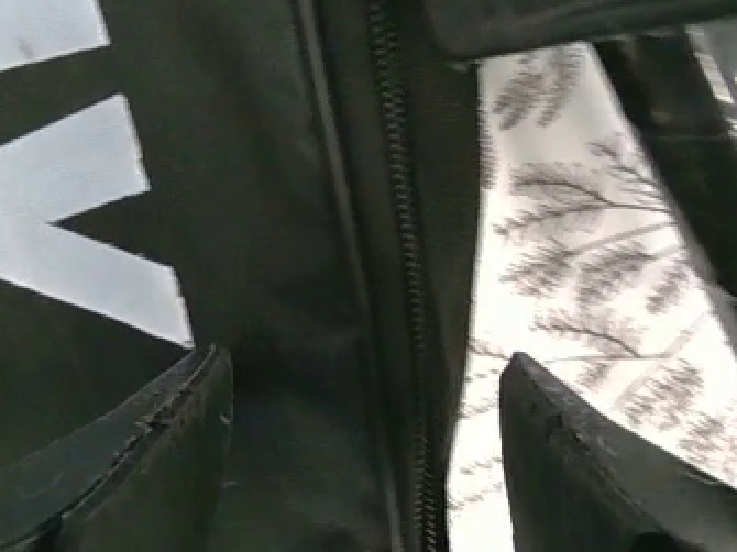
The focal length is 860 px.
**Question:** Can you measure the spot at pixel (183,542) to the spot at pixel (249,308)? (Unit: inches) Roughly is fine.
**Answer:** Approx. 2 inches.

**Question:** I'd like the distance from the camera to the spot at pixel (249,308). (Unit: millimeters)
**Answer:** Approx. 158 millimeters.

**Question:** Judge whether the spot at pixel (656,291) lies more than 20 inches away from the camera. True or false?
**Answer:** False.

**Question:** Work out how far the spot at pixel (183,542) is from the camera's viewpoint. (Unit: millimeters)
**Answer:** Approx. 115 millimeters.

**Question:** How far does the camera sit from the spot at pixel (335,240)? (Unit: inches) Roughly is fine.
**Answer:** Approx. 6 inches.

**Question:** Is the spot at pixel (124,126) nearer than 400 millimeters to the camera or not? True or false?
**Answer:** True.

